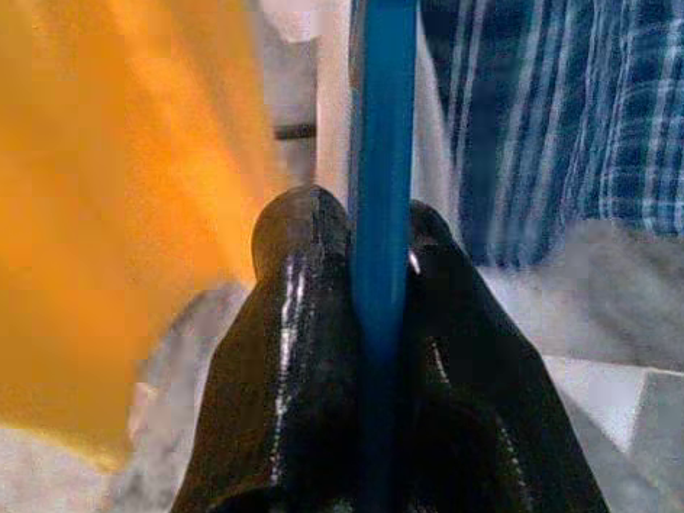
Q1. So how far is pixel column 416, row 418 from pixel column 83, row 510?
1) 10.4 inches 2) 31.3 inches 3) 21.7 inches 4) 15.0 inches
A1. 2

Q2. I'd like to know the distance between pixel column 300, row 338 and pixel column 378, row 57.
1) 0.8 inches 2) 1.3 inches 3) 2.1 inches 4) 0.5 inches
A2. 2

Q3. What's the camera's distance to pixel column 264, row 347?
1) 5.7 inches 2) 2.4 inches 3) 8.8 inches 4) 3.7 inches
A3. 2

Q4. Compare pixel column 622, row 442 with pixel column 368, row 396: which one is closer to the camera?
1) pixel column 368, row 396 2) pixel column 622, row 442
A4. 1

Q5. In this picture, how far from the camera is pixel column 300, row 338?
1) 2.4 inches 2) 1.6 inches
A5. 1

